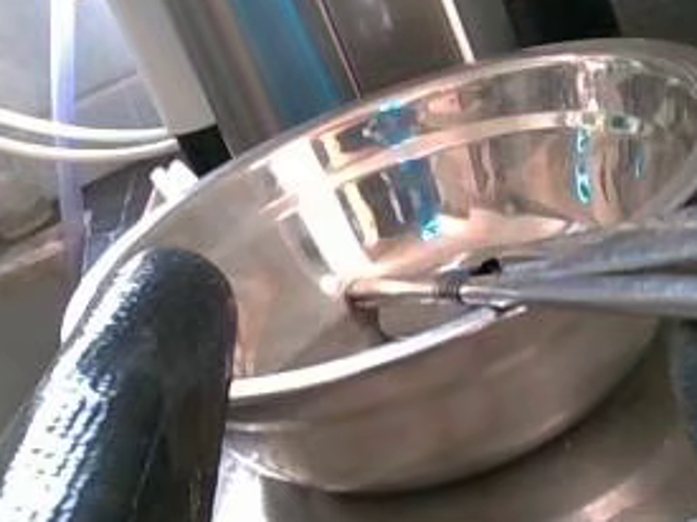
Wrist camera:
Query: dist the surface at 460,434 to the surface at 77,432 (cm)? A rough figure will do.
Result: About 12cm apart.
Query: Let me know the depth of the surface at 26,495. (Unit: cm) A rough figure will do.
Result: Looks like 6cm.
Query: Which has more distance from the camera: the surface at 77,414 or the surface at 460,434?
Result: The more distant is the surface at 460,434.
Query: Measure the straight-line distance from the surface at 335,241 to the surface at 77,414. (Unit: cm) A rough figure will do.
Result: Estimated: 19cm.
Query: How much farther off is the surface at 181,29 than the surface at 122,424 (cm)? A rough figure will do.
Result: 28cm, approximately.
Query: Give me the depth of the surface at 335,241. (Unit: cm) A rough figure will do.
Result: The surface at 335,241 sits about 26cm away.
